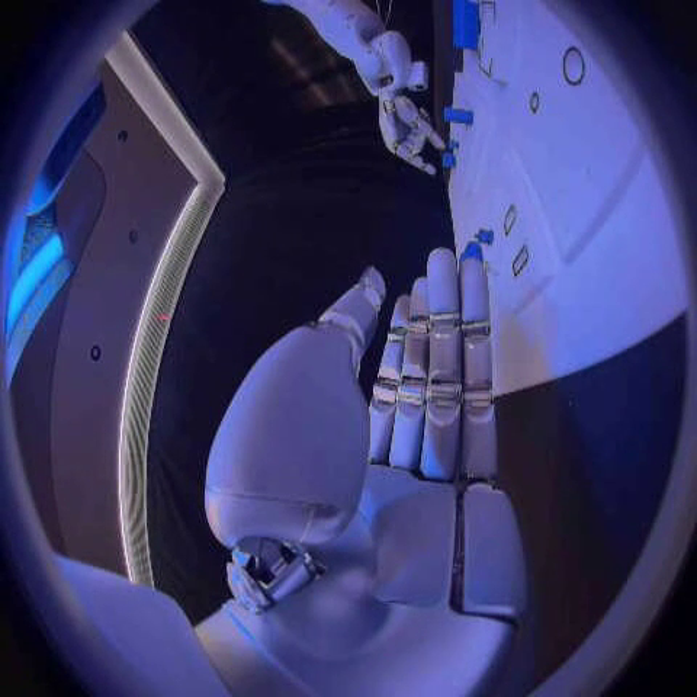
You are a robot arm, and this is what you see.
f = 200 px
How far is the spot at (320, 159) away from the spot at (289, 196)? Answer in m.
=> Roughly 0.280 m
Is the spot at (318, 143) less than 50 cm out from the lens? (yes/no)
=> No
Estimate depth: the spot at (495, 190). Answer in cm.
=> Roughly 14.5 cm
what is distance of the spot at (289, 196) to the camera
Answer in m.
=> Roughly 0.938 m
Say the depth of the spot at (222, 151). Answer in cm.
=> Roughly 114.2 cm
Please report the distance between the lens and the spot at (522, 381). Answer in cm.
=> Roughly 11.8 cm
